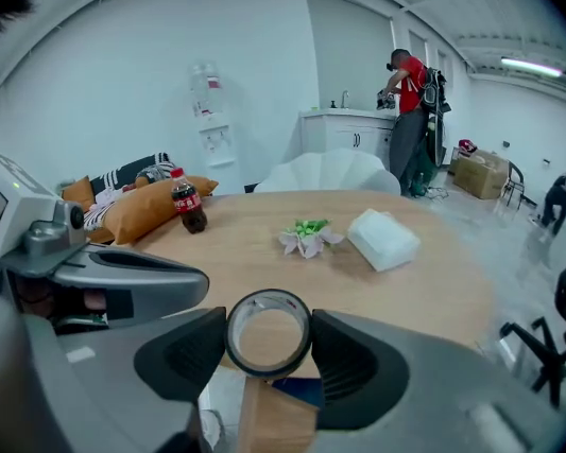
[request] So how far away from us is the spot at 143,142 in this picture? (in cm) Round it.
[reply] 113cm
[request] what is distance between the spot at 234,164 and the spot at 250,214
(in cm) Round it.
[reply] 103cm
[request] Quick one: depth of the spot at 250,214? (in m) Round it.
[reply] 0.43m
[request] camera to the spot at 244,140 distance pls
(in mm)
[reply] 1474mm
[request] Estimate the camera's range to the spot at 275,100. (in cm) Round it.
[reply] 135cm
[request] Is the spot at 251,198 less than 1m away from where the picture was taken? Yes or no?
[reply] Yes
